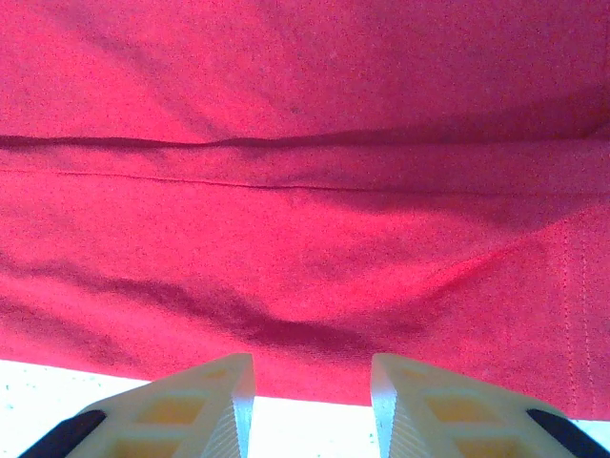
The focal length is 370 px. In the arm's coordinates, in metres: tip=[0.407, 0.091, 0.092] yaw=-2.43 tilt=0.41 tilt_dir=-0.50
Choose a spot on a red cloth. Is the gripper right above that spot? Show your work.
Red cloth: at (315, 186)
Spot straight below the gripper: (337, 296)
Offset right in the image: about -0.009 m
Offset up in the image: about 0.050 m
Image right, in the arm's axes = (cos(yaw), sin(yaw)) = (cos(-2.43), sin(-2.43)) = (-0.757, -0.653)
Image up, in the arm's axes = (-sin(yaw), cos(yaw)) = (0.653, -0.757)
Move = offset right * image right + offset up * image up = -0.009 * (-0.757, -0.653) + 0.050 * (0.653, -0.757) = (0.039, -0.032) m
New position = tip + move = (0.407, 0.091) + (0.039, -0.032) = (0.446, 0.059) m
Distance to move = sqrt(0.039^2 + (-0.032)^2) = 0.050 m
Lined up (within 0.02 m)? 0.050 >= 0.02, so no
